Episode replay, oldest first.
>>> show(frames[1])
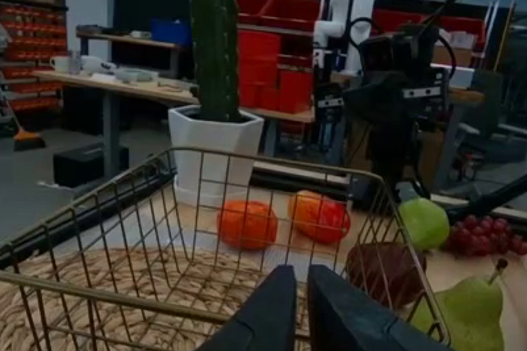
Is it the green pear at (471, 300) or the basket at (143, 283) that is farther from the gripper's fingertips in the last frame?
the basket

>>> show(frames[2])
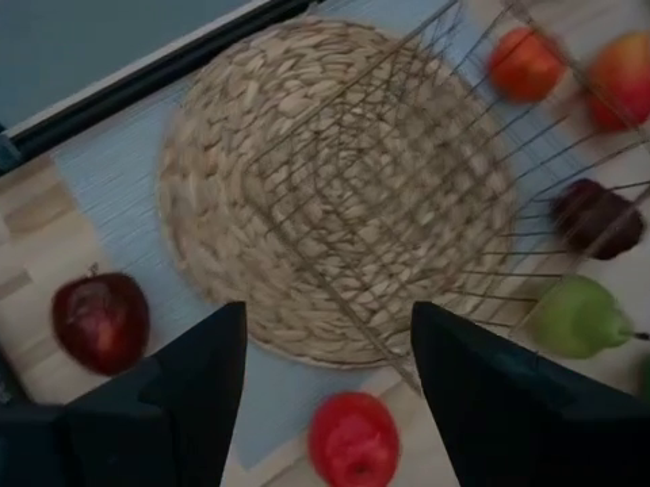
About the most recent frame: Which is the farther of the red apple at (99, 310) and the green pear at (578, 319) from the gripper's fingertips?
the green pear

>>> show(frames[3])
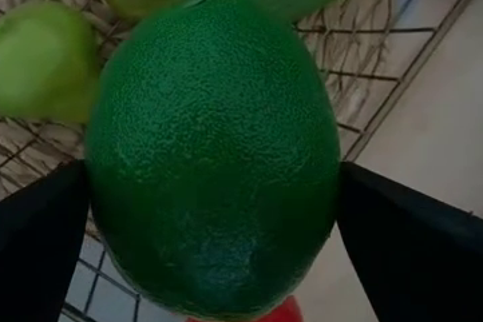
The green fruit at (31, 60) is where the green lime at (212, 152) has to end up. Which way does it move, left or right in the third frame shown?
left

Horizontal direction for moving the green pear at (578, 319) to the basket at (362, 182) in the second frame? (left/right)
left

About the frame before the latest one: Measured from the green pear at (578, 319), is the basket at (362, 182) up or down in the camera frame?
up

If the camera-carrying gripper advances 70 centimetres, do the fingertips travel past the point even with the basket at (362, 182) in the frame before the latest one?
yes

